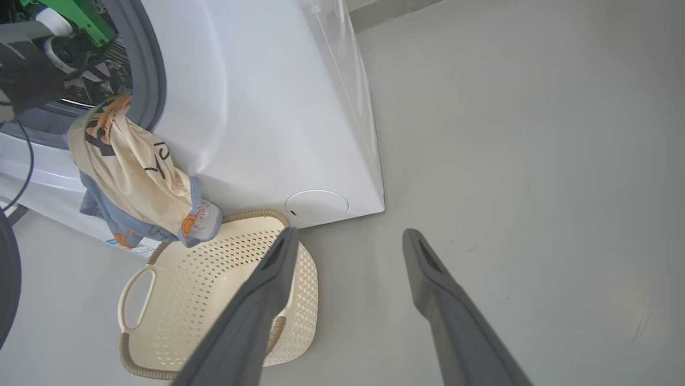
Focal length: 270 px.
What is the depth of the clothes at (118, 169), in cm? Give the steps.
True size ≈ 19.8 cm
Edge pixels: (79, 118), (175, 241)
Apparent size = √((175 − 79)² + (241 − 118)²) = 156 px
Depth = focal length × true size / apparent size = 270 × 19.8 / 156 = 34.3 cm
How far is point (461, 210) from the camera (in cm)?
42.8
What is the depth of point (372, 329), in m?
0.38
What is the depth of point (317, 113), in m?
0.29
